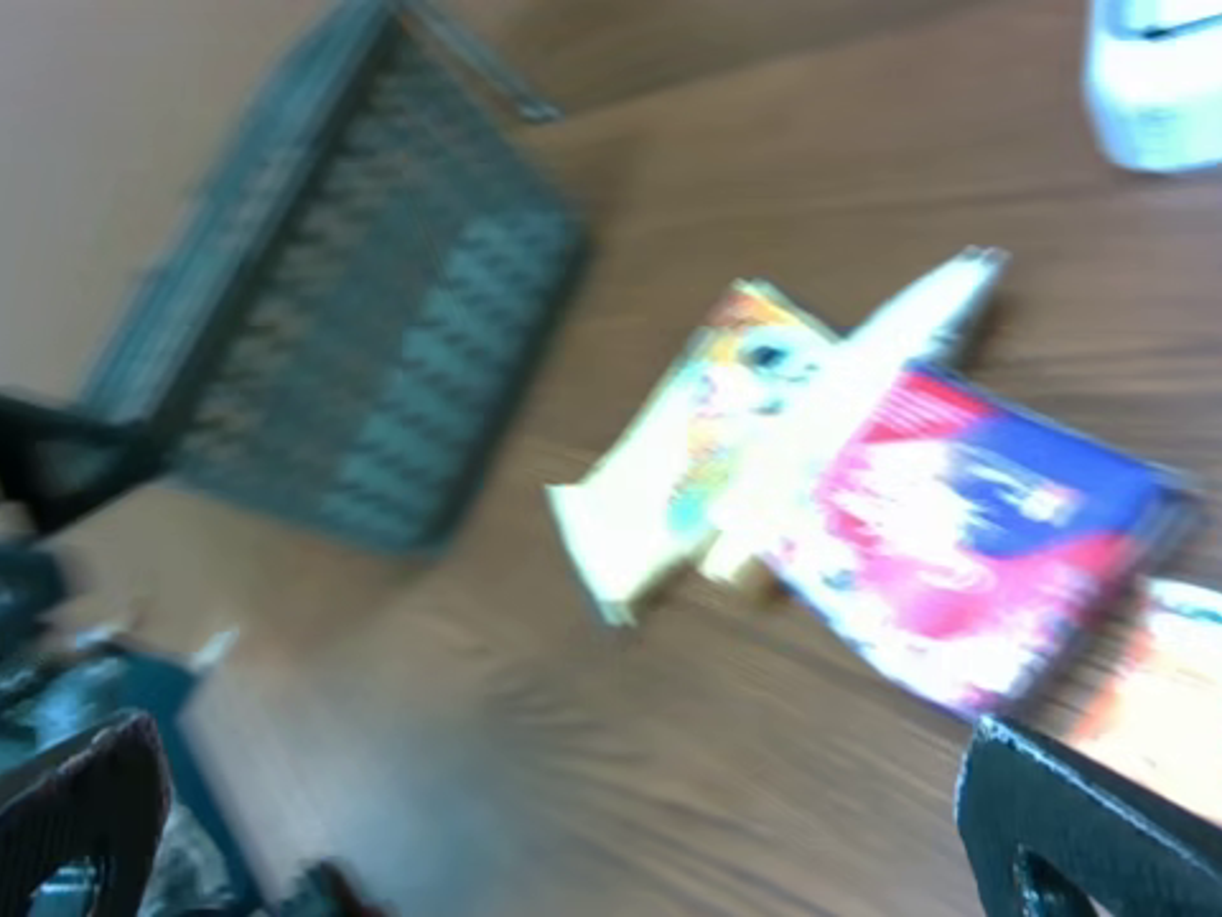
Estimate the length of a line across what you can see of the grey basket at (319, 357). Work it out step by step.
Actual size ≈ 34.4 cm
Edges: (238, 502), (478, 108)
Size in pixels = √((478 − 238)² + (502 − 108)²) = 461 px
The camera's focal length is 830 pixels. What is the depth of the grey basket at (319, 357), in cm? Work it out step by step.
Depth = focal length × actual size ÷ size in pixels = 830 × 34.4 ÷ 461 = 61.9 cm
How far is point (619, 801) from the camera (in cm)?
46.0
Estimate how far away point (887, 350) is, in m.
0.41
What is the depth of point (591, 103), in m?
0.90
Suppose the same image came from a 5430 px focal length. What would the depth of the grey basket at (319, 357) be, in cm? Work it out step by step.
Depth = focal length × actual size ÷ size in pixels = 5430 × 34.4 ÷ 461 = 405.2 cm
